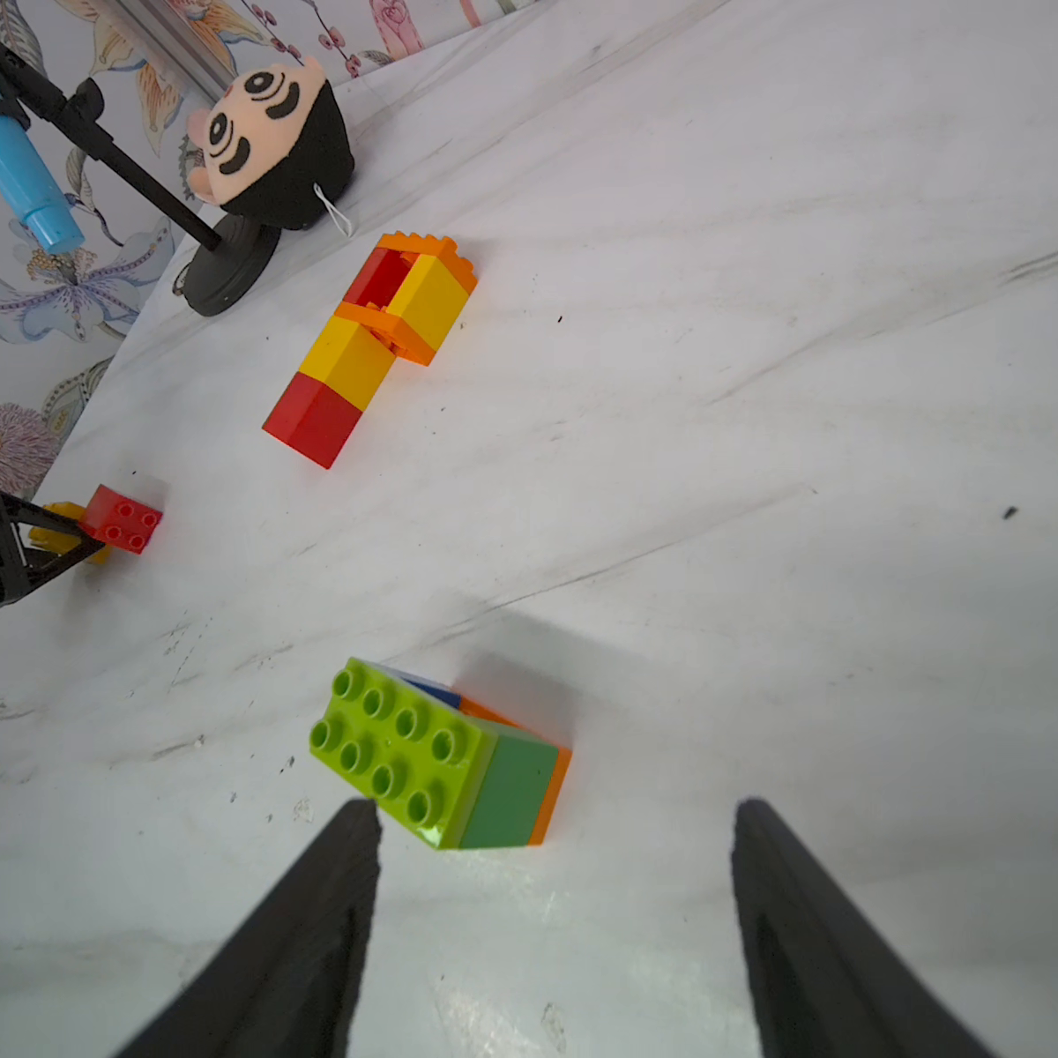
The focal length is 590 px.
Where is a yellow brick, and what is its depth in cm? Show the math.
Pixel: (352, 361)
Edge pixels: (331, 388), (369, 331)
Size in pixels = √((369 - 331)² + (388 - 331)²) = 69 px
Real size ≈ 3.8 cm
Depth = focal length × real size / size in pixels = 590 × 3.8 / 69 = 32.5 cm
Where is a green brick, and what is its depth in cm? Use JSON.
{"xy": [522, 762], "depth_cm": 19.0}
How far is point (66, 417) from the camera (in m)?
0.642
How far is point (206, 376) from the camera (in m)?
0.486
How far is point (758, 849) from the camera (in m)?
0.084
